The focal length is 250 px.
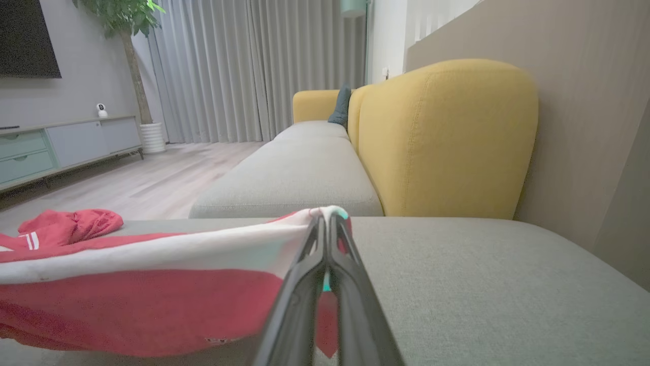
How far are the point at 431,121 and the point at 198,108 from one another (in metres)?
4.019

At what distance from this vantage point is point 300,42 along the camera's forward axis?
337.8 cm

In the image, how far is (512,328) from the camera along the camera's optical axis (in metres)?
0.250

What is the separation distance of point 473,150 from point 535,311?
0.382m

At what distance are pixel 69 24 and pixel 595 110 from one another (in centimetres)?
382.2

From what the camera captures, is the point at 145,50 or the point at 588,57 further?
the point at 145,50

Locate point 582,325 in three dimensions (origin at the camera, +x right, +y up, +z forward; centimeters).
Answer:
(27.2, -12.9, 24.9)

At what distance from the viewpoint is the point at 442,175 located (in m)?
0.580

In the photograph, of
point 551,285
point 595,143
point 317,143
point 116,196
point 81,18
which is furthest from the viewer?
point 81,18

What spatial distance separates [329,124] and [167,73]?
110.27 inches

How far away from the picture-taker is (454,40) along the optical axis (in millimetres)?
991

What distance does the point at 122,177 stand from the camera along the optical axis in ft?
7.316

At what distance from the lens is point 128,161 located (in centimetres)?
284.0

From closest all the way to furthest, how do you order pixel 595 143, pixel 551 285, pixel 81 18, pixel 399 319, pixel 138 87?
1. pixel 399 319
2. pixel 551 285
3. pixel 595 143
4. pixel 81 18
5. pixel 138 87

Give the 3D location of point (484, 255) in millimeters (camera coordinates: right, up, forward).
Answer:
(236, -78, 368)

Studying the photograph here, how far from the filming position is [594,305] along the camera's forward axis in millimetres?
274

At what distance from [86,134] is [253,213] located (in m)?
2.515

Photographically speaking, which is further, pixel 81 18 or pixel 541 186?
pixel 81 18

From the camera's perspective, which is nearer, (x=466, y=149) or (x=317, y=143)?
(x=466, y=149)

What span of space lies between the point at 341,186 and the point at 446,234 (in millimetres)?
375

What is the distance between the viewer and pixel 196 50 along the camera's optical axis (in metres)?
3.418

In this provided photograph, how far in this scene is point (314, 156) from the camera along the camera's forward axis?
104.5 centimetres

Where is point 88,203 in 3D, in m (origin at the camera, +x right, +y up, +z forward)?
(-1.604, -0.001, 1.638)
